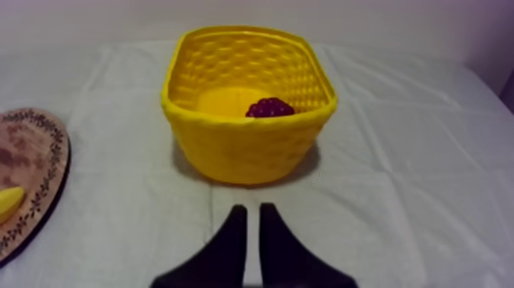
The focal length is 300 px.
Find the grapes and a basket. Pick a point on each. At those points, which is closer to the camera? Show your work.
Grapes: pixel (268, 108), depth ~ 36.7 cm
Basket: pixel (229, 145), depth ~ 27.8 cm
Comparison: 27.8 < 36.7
Closer to the camera: basket
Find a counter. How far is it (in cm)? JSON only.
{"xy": [405, 191], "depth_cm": 35.5}
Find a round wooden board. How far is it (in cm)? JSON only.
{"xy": [31, 165], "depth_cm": 31.1}
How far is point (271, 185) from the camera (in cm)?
34.4
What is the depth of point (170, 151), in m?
0.364
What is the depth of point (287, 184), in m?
0.347
